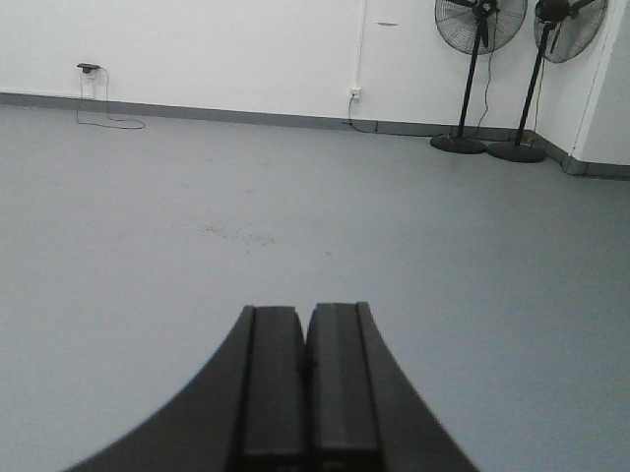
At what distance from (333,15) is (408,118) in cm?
93.7

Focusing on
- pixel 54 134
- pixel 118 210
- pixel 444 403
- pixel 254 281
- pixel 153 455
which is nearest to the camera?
pixel 153 455

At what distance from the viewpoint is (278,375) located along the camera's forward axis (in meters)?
0.114

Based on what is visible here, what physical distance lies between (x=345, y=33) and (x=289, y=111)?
69.0 centimetres

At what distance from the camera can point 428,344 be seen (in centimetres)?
151.5

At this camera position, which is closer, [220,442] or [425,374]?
[220,442]

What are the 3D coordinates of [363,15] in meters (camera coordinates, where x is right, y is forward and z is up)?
(0.426, 3.467, 1.408)

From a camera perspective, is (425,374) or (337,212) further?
(337,212)

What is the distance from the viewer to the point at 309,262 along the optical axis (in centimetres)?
191.9

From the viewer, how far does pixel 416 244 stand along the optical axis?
2.122 m

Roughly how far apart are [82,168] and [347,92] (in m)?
1.956

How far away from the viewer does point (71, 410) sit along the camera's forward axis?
3.956ft

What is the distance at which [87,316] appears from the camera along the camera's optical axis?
1.534 metres

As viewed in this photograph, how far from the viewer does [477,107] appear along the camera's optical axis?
3669mm

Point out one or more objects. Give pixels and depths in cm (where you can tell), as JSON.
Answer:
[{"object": "trailing cable", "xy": [120, 128]}, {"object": "white wall", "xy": [216, 50], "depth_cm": 360.1}, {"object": "wall socket", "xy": [354, 95], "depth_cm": 365.3}]

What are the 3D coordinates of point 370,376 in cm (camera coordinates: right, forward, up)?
(1.6, 11.4, -3.8)

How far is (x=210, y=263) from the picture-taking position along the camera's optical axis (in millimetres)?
1872

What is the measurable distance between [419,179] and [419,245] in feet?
2.815
